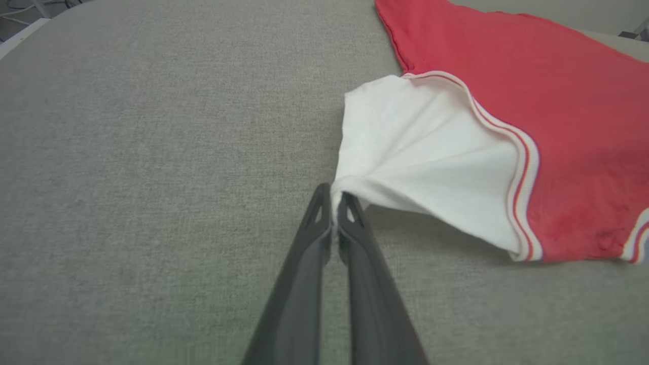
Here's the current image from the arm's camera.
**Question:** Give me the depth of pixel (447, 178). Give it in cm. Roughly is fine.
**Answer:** About 13 centimetres.

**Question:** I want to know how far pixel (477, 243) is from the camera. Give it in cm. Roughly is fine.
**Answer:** Somewhere near 14 centimetres.

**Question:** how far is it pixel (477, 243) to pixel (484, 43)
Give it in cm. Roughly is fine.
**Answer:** About 22 centimetres apart.

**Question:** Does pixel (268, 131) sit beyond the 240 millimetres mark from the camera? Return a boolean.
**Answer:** False

